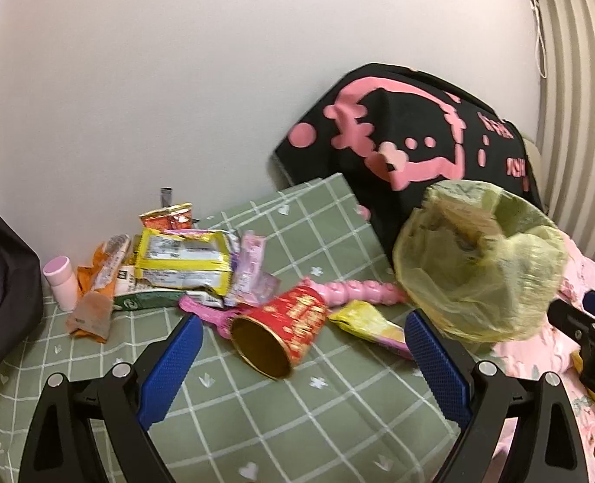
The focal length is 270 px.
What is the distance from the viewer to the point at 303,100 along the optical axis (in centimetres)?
40.5

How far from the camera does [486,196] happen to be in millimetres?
331

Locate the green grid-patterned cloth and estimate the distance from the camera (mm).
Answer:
[327,436], 177 mm

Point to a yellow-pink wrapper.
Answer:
(370, 325)

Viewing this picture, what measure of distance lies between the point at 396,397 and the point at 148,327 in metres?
0.285

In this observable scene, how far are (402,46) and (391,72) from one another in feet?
0.373

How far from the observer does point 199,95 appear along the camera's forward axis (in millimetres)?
325

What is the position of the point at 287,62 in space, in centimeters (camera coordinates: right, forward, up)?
(-1.8, 36.1, 29.0)

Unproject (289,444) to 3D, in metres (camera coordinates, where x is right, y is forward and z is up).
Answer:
(-0.007, 0.171, -0.165)

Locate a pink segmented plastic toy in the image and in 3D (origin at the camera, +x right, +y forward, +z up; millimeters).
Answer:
[362,291], at (81, 323, -62)

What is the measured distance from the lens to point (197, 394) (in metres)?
0.207

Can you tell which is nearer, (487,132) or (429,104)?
(429,104)

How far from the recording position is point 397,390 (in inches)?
8.42

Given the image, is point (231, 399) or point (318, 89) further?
point (318, 89)

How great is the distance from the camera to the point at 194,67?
300 mm

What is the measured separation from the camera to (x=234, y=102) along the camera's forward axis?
0.355 m

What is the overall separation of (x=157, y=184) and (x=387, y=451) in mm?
427

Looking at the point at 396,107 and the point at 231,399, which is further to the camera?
the point at 396,107

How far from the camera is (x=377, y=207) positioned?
1.405 feet

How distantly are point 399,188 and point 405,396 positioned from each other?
0.306 m
